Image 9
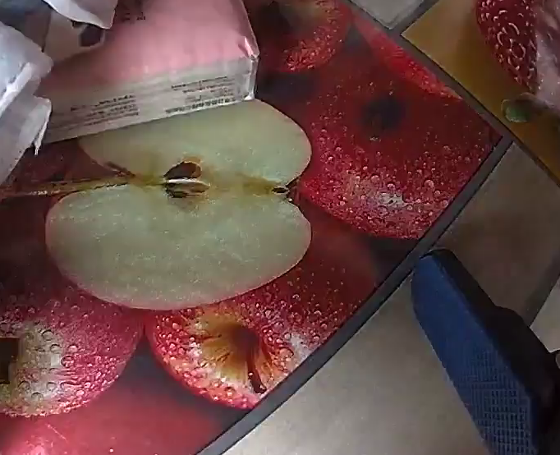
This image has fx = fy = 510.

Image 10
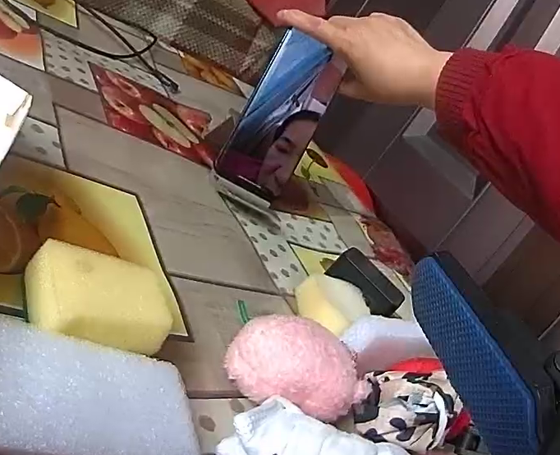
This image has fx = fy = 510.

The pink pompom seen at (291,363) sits 0.24 m from the camera.
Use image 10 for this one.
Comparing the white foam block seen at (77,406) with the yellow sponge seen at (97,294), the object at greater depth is the yellow sponge.
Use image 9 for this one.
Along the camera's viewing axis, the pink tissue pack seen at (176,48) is 0.11 m out.
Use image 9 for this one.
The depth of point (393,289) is 0.12 m.
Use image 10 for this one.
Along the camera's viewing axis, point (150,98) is 0.49 m out.
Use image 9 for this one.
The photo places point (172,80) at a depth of 0.11 m.
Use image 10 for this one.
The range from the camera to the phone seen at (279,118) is 0.45 m.
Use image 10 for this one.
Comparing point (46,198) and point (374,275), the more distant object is point (374,275).
